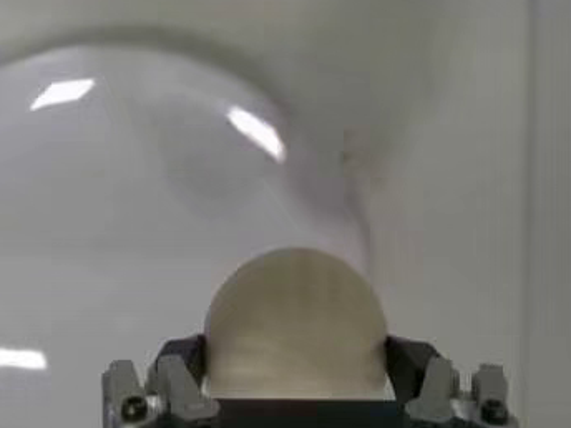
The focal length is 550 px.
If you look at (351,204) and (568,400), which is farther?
(568,400)

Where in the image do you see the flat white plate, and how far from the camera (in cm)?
[14, 277], 32.8 cm

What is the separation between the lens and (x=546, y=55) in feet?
1.369

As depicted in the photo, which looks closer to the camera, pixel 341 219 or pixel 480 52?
pixel 341 219

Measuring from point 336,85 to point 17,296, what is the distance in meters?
0.250

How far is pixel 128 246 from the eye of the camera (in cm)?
34.5

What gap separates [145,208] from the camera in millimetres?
348

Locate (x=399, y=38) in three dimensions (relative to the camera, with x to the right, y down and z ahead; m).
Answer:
(0.081, -0.125, 0.392)

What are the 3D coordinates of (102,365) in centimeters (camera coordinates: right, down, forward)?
(-11.7, 9.6, 34.0)

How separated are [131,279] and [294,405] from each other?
0.211 m

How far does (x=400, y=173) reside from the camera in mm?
391

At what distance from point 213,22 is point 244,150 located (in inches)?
3.44

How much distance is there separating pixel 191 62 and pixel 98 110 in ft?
0.220

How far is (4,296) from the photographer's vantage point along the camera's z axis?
326 mm

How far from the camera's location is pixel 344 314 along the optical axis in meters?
0.226

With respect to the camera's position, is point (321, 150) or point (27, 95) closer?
point (27, 95)

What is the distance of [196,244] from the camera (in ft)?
1.168

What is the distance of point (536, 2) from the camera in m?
0.418
